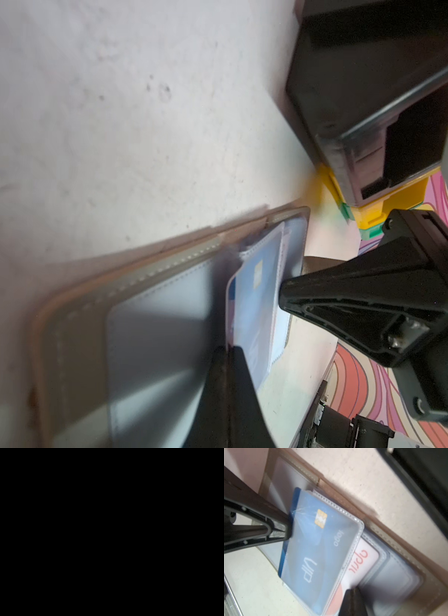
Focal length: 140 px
In the pointing direction, the distance still to close between the jaws and the blue card seen at (317, 557) is 0.02 m.
In the camera picture, the jaws need to travel toward the pale card seen at (364, 563) by going up.
To line the gripper up with the blue card seen at (317, 557), it should move 0.03 m to the left and 0.02 m up.
